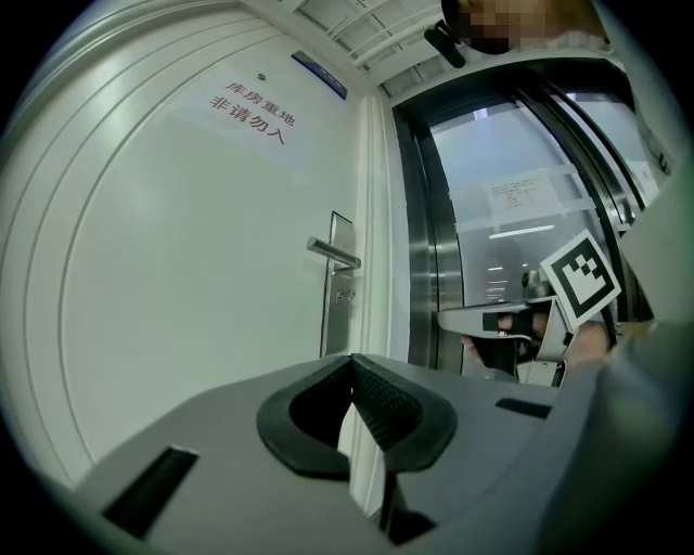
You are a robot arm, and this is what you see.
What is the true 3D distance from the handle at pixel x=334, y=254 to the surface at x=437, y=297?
Roughly 54.4 cm.
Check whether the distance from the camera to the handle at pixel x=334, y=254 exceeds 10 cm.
Yes.
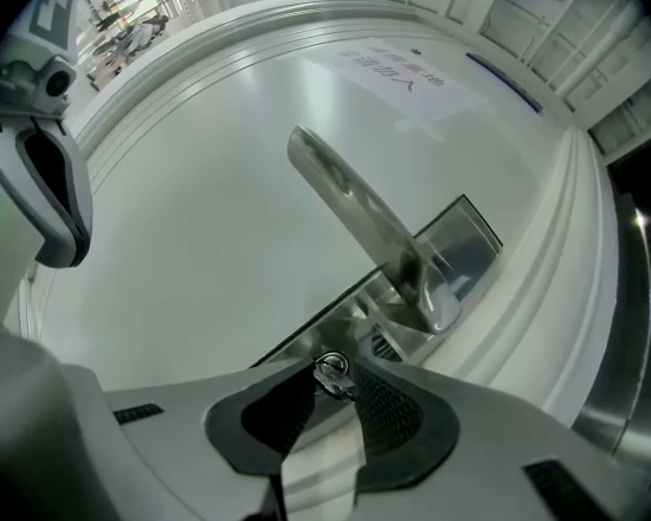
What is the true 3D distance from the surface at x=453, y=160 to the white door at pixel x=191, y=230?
Roughly 29.6 cm.
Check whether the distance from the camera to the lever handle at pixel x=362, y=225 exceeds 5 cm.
Yes.
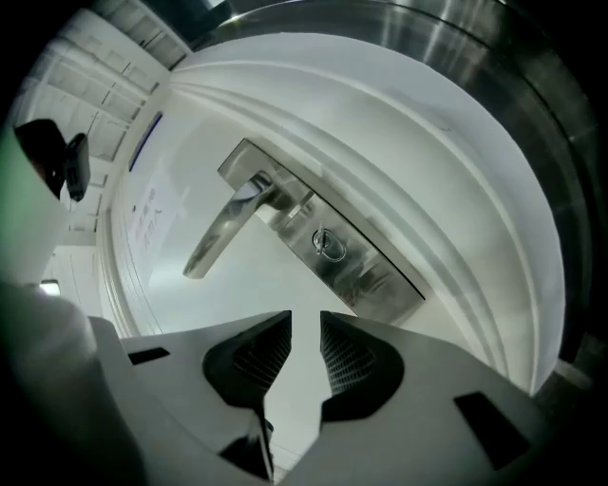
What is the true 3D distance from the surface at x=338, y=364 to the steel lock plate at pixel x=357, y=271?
Roughly 9.0 cm.
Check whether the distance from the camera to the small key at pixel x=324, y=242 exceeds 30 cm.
No.
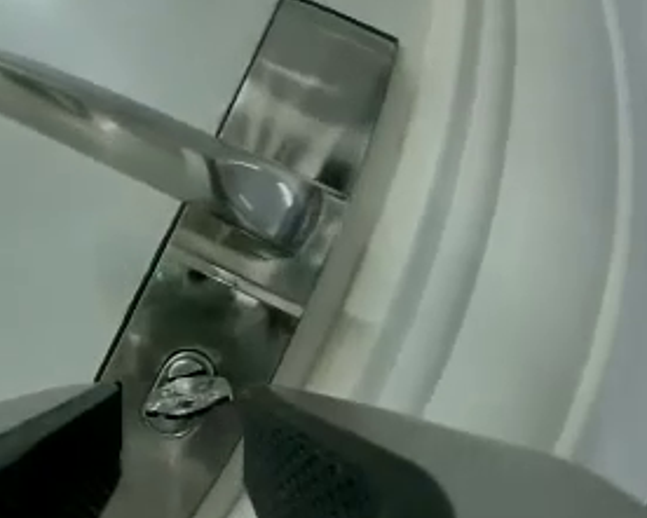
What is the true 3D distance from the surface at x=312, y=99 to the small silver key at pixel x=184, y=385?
Roughly 14.1 cm.
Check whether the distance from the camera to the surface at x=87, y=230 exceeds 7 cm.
Yes.
